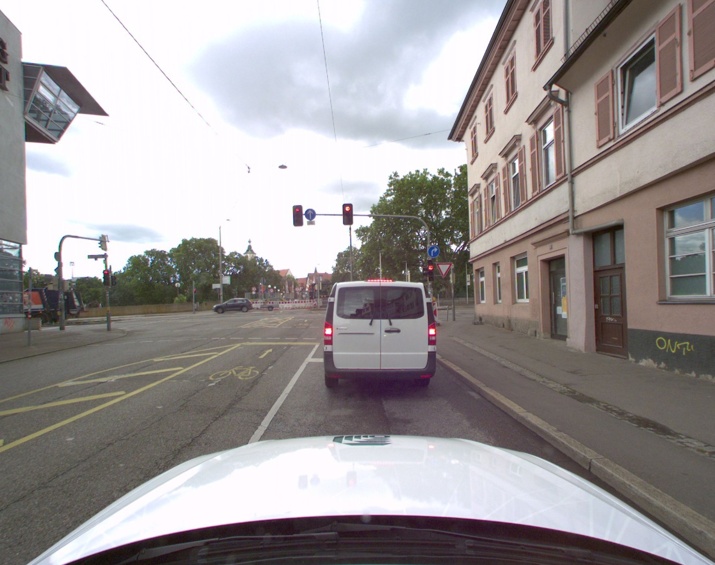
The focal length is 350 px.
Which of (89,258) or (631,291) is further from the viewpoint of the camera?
(89,258)

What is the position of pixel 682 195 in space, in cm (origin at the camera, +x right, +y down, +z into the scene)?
(582, -152, 639)

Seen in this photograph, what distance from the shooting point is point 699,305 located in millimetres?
6022

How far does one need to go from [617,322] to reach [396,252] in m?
34.5

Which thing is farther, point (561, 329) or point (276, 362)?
point (561, 329)

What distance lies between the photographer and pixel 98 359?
376 inches

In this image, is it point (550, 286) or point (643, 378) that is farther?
point (550, 286)

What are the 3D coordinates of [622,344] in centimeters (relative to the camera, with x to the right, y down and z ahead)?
(614, 143, 808)

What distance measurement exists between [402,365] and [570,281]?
22.1 feet

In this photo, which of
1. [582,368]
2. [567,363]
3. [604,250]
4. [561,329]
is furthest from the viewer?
[561,329]

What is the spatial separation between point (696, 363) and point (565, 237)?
4689 millimetres

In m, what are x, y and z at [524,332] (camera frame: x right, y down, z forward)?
(6.06, 1.84, 12.71)

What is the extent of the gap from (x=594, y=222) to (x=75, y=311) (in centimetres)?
4400

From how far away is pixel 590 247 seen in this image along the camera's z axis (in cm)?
908

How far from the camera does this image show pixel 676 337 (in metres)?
6.45

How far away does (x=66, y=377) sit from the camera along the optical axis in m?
7.26

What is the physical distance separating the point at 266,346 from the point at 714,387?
34.0ft

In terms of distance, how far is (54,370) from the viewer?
8147 mm

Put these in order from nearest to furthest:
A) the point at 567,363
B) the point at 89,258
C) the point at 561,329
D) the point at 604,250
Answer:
the point at 567,363 → the point at 604,250 → the point at 561,329 → the point at 89,258

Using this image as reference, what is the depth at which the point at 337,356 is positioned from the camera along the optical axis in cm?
550

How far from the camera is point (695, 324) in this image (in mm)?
6097

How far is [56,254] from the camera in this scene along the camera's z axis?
2119 centimetres

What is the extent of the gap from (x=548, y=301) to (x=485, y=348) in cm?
306
